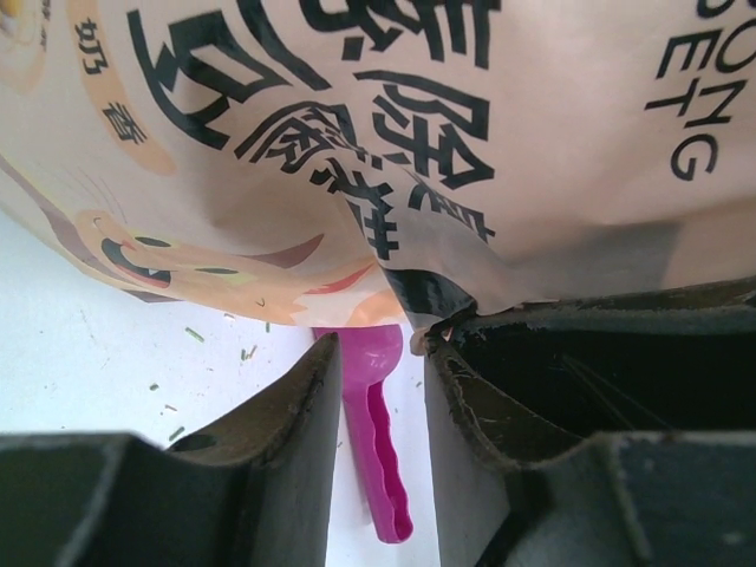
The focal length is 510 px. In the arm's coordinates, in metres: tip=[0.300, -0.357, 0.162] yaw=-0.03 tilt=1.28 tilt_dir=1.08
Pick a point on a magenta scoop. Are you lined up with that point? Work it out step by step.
Magenta scoop: at (372, 345)
Where the gripper would land if it went straight down: (117, 354)
Offset right in the picture ≈ 0.153 m
Offset up in the picture ≈ 0.008 m
Picture right, in the arm's axes = (cos(yaw), sin(yaw)) = (cos(-0.03), sin(-0.03)) = (1.000, -0.030)
Picture up, in the arm's axes = (-sin(yaw), cos(yaw)) = (0.030, 1.000)
Move = offset right · picture right + offset up · picture up = 0.153 · (1.000, -0.030) + 0.008 · (0.030, 1.000) = (0.153, 0.003) m
Target = tip + move = (0.300, -0.357) + (0.153, 0.003) = (0.453, -0.354) m
Length of the move = √(0.153² + 0.003²) = 0.153 m
Lined up (within 0.02 m)? 0.153 ≥ 0.02, so no
